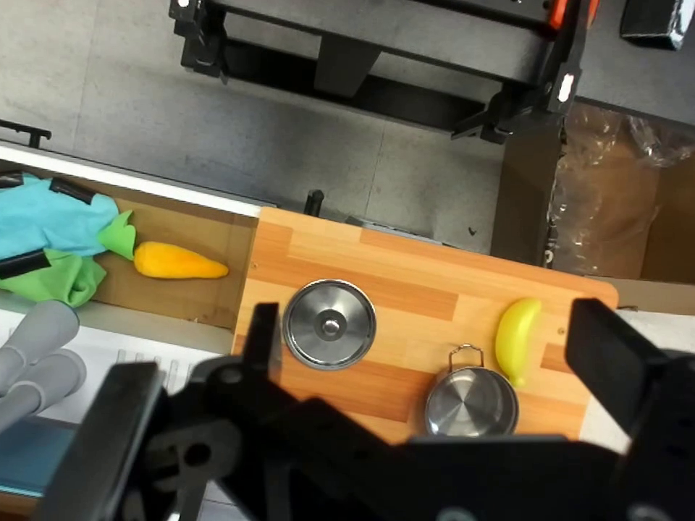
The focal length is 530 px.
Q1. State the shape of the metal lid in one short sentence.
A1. The lid is round.

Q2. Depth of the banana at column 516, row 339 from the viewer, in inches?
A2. 22.9in

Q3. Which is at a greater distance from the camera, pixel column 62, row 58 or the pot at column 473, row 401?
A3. pixel column 62, row 58

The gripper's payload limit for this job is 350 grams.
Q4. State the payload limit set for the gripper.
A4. 350 grams

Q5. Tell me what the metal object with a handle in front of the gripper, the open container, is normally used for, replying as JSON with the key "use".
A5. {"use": "cooking food"}

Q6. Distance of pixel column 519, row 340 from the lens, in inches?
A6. 22.9in

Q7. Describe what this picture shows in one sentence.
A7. A black gripper is over a wooden board holding a small metal pot, a lid and a yellow banana, with a box containing an orange carrot-like toy and blue and green cloth to the left.

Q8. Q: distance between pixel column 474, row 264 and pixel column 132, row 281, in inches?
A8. 16.1in

